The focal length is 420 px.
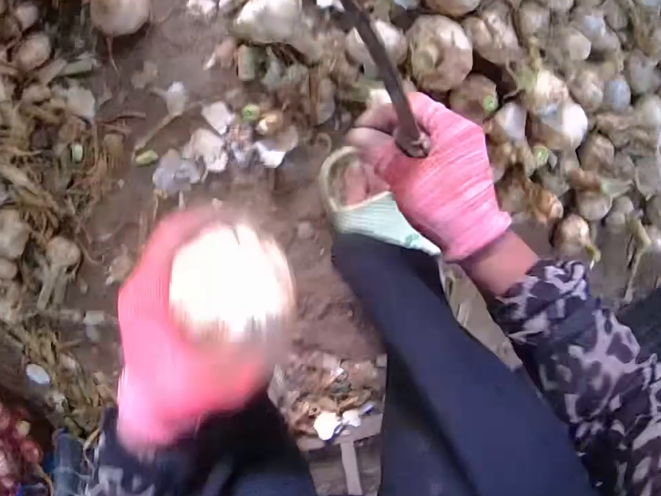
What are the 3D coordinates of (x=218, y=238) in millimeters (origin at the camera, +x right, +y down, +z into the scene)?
(-50, -4, 182)

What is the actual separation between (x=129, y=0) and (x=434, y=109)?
10.16 inches

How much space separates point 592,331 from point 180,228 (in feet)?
0.856

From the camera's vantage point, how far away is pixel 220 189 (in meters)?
0.408

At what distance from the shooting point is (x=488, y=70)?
38.7cm

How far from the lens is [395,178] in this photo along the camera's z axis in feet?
0.834

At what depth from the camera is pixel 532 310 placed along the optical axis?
245mm

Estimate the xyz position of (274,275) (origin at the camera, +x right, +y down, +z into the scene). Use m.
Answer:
(-0.025, 0.012, 0.184)

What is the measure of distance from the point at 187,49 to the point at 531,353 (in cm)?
38.2

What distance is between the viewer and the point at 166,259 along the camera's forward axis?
18.1cm

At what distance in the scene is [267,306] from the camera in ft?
0.580

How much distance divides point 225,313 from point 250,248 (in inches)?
1.27

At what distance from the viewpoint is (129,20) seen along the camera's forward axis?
285mm

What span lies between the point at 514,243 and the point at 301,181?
236 millimetres

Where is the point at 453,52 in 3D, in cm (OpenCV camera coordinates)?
(11.6, -16.7, 33.0)

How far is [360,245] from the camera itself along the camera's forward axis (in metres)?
0.287

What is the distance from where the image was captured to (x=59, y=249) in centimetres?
37.5

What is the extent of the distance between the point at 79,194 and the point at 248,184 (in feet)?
0.591
